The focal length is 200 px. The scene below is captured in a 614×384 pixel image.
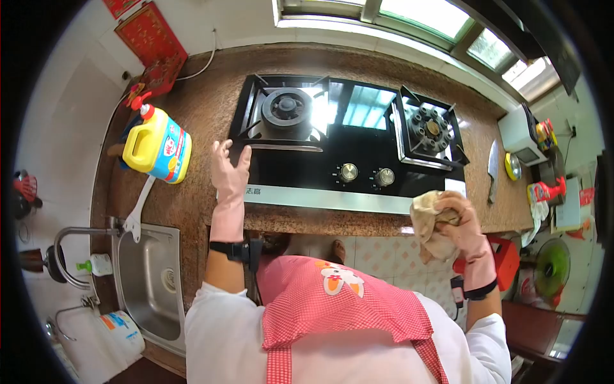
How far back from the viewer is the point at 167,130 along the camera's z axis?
1.112 ft

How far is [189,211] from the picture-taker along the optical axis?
45.7 centimetres

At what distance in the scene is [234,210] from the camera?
34.7cm

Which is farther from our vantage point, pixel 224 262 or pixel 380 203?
pixel 380 203

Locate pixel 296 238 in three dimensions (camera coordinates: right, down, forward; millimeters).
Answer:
(-95, 227, 1160)

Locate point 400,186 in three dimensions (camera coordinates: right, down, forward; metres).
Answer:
(0.561, -0.089, 1.158)

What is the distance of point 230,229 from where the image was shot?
33.4 centimetres

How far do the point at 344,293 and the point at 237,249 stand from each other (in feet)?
0.746

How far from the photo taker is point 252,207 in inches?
18.47

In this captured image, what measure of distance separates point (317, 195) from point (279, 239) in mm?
676

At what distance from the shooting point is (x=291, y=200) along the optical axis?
0.455 meters

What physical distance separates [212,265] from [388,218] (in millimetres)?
419

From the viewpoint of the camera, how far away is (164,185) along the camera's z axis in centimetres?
46.3

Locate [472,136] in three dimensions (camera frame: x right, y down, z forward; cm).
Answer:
(61.7, -24.3, 53.1)

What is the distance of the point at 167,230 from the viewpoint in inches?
17.61

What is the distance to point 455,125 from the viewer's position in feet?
1.477

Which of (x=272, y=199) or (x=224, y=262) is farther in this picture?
(x=272, y=199)

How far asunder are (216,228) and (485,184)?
848mm

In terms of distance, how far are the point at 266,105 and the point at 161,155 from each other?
0.932 ft

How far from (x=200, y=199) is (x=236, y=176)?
201 millimetres
